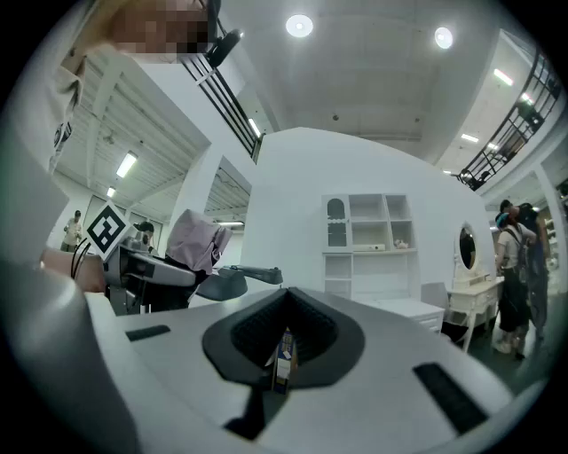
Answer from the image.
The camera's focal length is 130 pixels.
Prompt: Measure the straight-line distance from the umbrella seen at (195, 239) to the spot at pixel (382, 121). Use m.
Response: 5.40

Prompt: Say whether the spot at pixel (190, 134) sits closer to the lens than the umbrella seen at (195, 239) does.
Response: no

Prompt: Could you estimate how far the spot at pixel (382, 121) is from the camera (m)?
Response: 3.06

